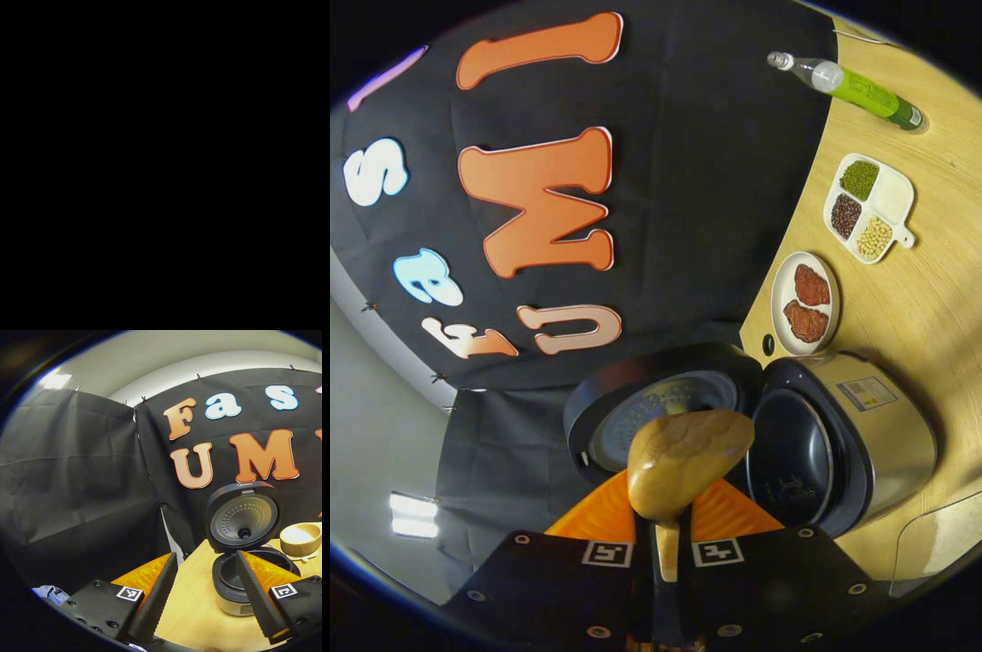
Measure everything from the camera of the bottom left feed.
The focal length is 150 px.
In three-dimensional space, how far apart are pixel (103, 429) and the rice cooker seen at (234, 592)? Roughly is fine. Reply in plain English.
Pixel (103, 429) and the rice cooker seen at (234, 592) are 116 cm apart.

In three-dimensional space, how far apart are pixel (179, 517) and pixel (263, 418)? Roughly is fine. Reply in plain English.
Pixel (179, 517) and pixel (263, 418) are 102 cm apart.

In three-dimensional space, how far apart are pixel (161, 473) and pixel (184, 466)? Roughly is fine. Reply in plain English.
Pixel (161, 473) and pixel (184, 466) are 23 cm apart.

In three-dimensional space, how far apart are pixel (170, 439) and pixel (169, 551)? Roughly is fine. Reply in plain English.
Pixel (170, 439) and pixel (169, 551) are 106 cm apart.

